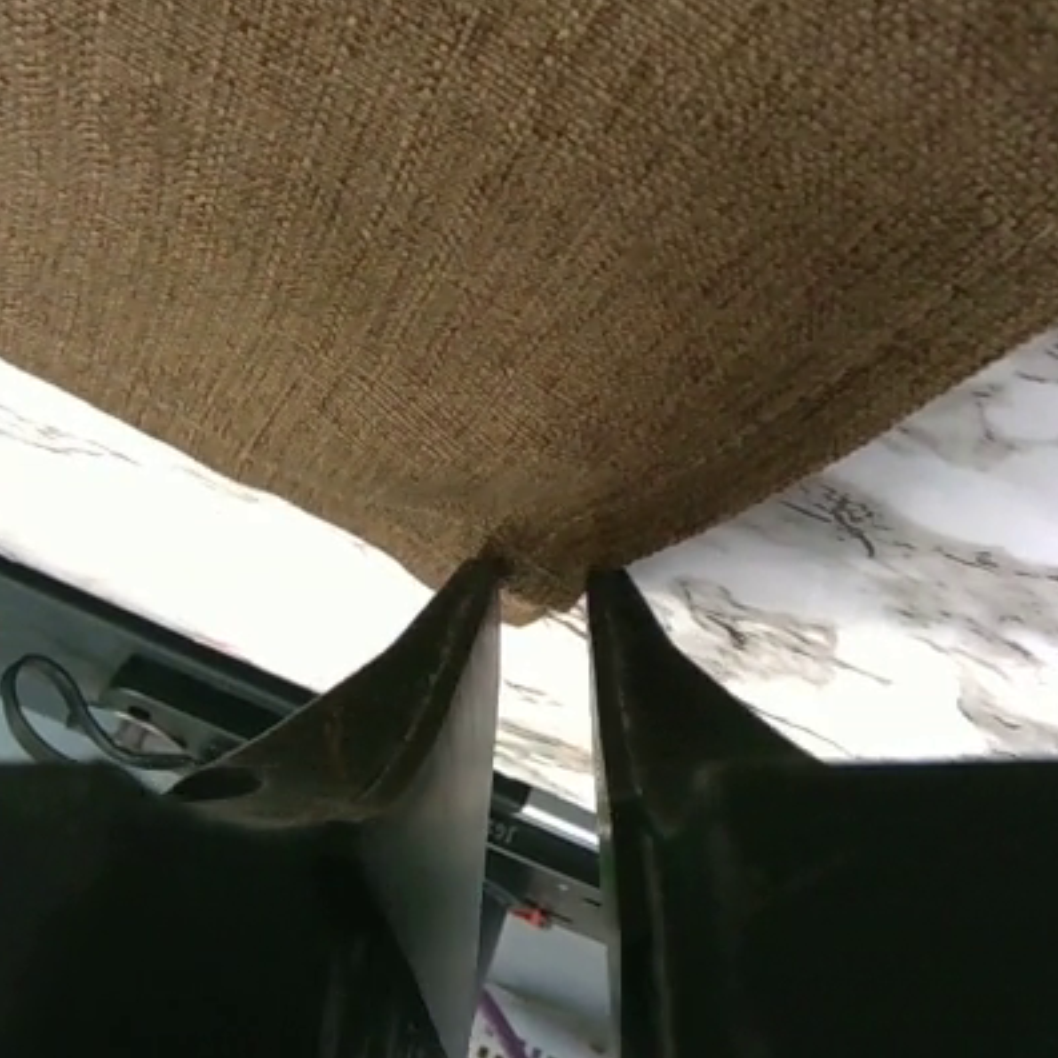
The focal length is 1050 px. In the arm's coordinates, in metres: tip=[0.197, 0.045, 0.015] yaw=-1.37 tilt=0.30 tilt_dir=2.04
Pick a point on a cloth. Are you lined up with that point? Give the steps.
Cloth: pixel (521, 174)
Going straight down, the gripper lands at: (543, 581)
Error right in the picture ≈ 0.002 m
Error up in the picture ≈ 0.074 m
Picture right, in the arm's axes = (cos(yaw), sin(yaw)) = (cos(-1.37), sin(-1.37)) = (0.199, -0.980)
Picture up, in the arm's axes = (-sin(yaw), cos(yaw)) = (0.980, 0.199)
Move = error right × picture right + error up × picture up = 0.002 × (0.199, -0.980) + 0.074 × (0.980, 0.199) = (0.073, 0.013) m
New position = tip + move = (0.197, 0.045) + (0.073, 0.013) = (0.270, 0.058) m
Length of the move = √(0.073² + 0.013²) = 0.074 m
Lined up (within 0.02 m)? 0.074 ≥ 0.02, so no
